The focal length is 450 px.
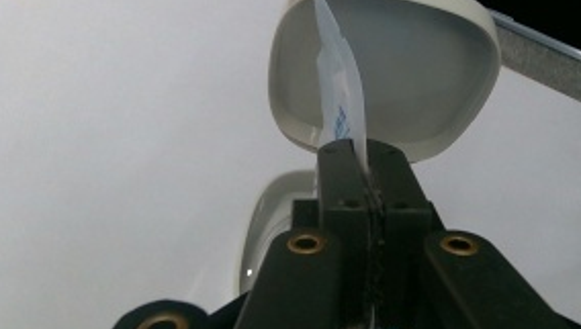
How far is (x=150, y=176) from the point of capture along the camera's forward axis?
29.1 cm

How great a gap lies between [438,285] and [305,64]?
0.338 ft

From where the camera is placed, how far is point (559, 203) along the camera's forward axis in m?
0.310

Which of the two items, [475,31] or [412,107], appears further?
[412,107]

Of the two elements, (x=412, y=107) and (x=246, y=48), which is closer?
(x=412, y=107)

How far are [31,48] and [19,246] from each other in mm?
153

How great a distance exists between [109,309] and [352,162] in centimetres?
19.4

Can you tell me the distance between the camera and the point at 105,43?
1.135ft

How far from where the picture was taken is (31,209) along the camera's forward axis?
273 mm

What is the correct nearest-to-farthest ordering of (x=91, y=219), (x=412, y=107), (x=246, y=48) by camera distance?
(x=412, y=107) < (x=91, y=219) < (x=246, y=48)

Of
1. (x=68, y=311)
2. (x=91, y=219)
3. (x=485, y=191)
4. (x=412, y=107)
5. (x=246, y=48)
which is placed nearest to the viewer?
(x=412, y=107)

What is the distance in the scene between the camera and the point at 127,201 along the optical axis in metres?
0.281

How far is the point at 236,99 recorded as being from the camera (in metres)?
0.330

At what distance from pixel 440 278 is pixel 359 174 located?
0.121 feet

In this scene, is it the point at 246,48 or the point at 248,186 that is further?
the point at 246,48

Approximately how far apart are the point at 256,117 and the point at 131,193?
0.324 ft

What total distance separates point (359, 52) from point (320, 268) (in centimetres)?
9.7

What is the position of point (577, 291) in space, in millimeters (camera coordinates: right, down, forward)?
(191, 84, 275)

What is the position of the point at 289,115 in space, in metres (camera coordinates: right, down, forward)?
(0.000, -0.019, 0.177)

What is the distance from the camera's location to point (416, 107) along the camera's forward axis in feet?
0.545

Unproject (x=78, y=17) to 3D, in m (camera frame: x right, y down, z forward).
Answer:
(-0.160, -0.112, 0.357)

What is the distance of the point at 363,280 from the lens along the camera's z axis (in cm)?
8.8

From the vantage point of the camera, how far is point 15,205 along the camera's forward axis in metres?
0.273
